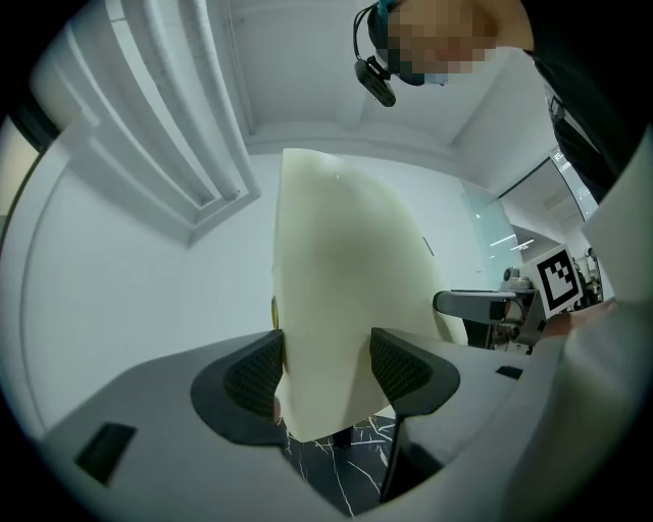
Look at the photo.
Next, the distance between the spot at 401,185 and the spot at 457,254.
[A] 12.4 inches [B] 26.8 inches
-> B
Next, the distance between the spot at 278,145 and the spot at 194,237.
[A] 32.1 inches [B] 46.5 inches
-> B
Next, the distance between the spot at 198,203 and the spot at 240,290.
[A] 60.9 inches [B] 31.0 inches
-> B
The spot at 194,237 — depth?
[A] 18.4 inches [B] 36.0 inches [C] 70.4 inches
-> B
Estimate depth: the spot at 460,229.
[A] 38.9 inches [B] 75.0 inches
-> A
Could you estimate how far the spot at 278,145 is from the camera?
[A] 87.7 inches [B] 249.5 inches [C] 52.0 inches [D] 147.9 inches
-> C
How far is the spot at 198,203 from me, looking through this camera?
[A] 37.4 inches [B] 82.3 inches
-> A
